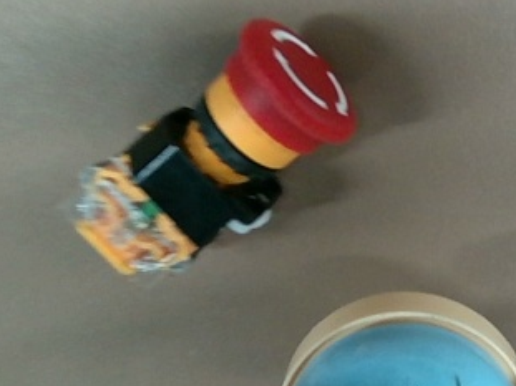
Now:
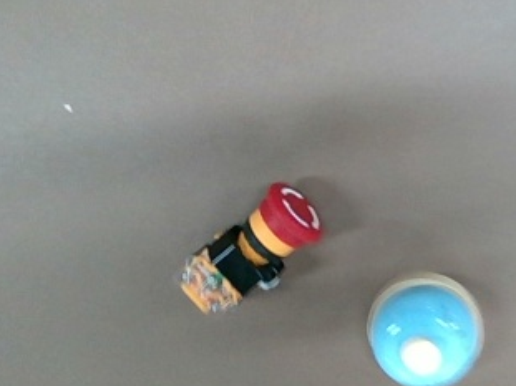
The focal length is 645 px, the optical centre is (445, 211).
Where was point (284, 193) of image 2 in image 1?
[278, 39]
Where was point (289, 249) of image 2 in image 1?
[289, 155]
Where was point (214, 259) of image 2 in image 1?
[139, 173]
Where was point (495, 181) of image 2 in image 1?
out of view
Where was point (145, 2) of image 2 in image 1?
out of view
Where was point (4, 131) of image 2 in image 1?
out of view
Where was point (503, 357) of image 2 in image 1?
out of view
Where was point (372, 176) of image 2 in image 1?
[454, 15]
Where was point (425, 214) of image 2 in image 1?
out of view
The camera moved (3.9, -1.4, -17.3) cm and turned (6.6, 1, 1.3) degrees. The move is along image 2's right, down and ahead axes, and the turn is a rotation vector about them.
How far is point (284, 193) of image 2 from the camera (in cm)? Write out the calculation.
Match in image 1: (278, 39)
Lens distortion: small
With the camera's turn undone = (278, 39) rotated by (-6.6, -1, -1.3) degrees = (267, 120)
Disparity in y = 120 - 193 = -73 px
Pixels from centre = 120 - 211 = -91 px
Depth = (focal length * move down - pixels from centre * move ahead) / disparity = (645 * (-1.4) - (-91) * (-17.3)) / (-73) = (-903 - 1574.3) / (-73) = -2477.3 / (-73) = 33.9 cm
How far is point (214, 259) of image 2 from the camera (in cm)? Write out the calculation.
Match in image 1: (139, 173)
Lens distortion: small
With the camera's turn undone = (139, 173) rotated by (-6.6, -1, -1.3) degrees = (125, 255)
Disparity in x = 125 - 214 = -89 px
Pixels from centre = 125 - 445 = -320 px
Depth = (focal length * move right - pixels from centre * move ahead) / disparity = (645 * 3.9 - (-320) * (-17.3)) / (-89) = (2515.5 - 5536) / (-89) = -3020.5 / (-89) = 33.9 cm
